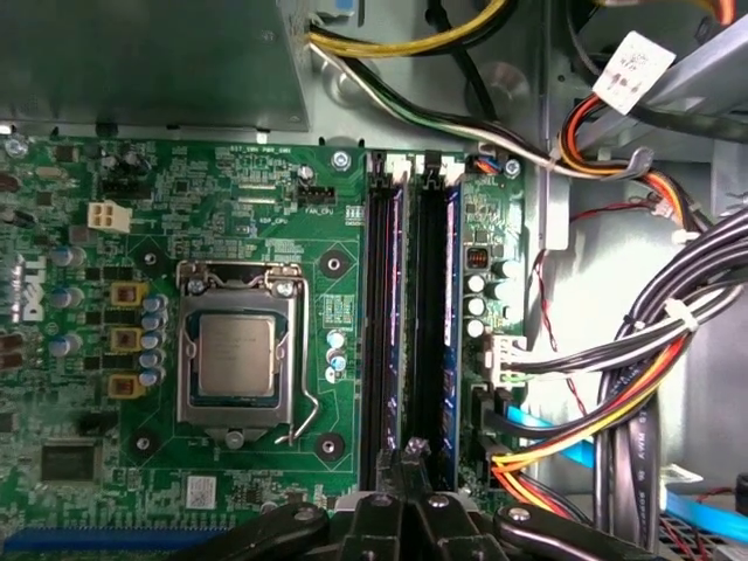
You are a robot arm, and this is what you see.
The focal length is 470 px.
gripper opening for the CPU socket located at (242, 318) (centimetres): 5
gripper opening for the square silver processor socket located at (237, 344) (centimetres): 3
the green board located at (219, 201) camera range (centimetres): 19
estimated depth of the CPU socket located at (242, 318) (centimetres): 19
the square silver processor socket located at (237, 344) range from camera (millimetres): 185
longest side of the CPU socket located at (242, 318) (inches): 3
